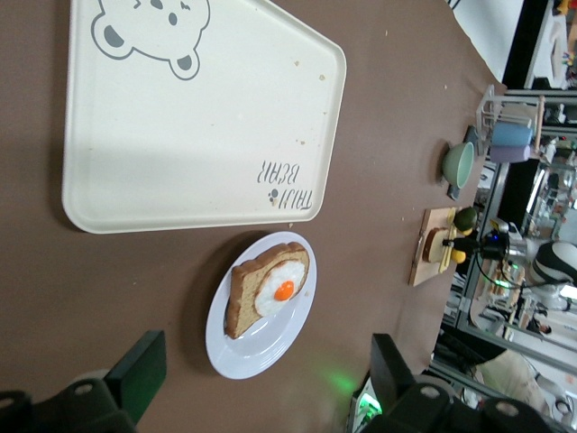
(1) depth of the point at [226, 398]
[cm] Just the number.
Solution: 53.0
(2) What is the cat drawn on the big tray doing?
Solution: It's a bear, not a cat.
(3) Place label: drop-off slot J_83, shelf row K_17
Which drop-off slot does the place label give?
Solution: The drop-off slot is J_83.
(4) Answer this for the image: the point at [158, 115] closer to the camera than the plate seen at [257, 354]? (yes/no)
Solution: Yes
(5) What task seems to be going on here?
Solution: A robot appears to be handling or arranging food and dishes on a table.
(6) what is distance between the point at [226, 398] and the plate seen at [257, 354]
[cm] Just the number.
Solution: 8.9
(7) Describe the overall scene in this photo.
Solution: A brown tabletop holds a large white tray with a bear drawing and a white plate with bread and a fried egg on it. Farther along the table are a green bowl, a wooden board with food items and a rack. Dark gripper parts show at the bottom edge, and robotic equipment stands in the background.
